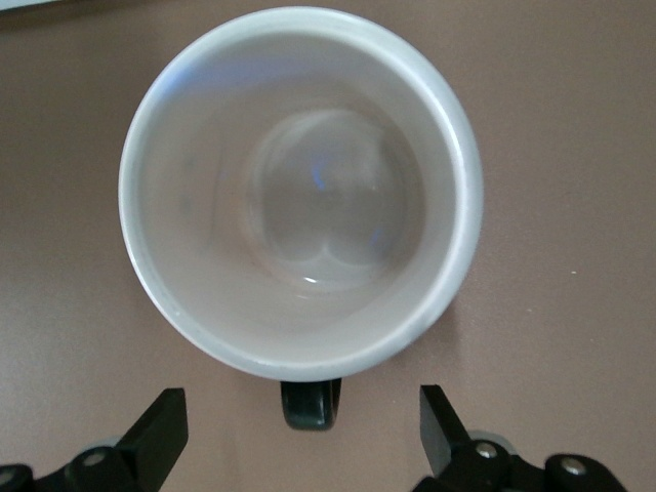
Prompt: how much farther is the spot at (401, 413) compared to the spot at (478, 213)
Options: 0.093 m | 0.639 m | 0.336 m | 0.177 m
Response: 0.093 m

